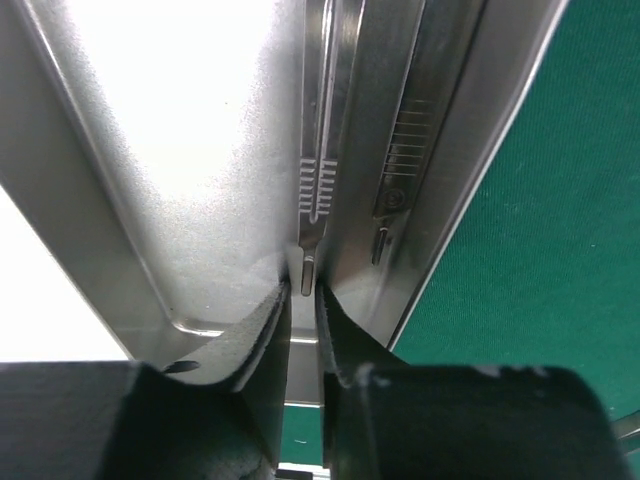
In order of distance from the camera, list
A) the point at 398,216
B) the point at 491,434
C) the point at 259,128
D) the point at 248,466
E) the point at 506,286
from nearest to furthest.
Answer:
the point at 491,434 < the point at 248,466 < the point at 259,128 < the point at 398,216 < the point at 506,286

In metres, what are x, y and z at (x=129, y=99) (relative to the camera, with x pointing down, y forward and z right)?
(-0.034, 0.092, -0.045)

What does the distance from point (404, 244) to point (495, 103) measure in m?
0.062

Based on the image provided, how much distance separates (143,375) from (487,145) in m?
0.061

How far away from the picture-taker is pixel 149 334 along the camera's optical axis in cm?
15.6

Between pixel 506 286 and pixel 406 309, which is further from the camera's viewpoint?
pixel 506 286

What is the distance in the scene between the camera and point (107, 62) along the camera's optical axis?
0.280 feet

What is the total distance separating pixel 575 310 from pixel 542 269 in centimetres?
3.4

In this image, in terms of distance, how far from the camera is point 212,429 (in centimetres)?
5.2

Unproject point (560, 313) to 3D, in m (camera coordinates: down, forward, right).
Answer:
(0.027, 0.151, 0.094)

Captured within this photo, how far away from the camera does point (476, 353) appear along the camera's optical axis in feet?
0.593

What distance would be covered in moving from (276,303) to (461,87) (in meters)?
0.075

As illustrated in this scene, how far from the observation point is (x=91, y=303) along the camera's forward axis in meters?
0.110

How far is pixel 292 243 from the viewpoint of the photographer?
0.129m

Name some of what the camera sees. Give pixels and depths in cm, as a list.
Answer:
- silver tray (200, 150): 10.2 cm

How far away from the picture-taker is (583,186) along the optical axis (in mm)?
103

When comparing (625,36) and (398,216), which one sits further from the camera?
(398,216)

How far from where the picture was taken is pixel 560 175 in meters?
0.101
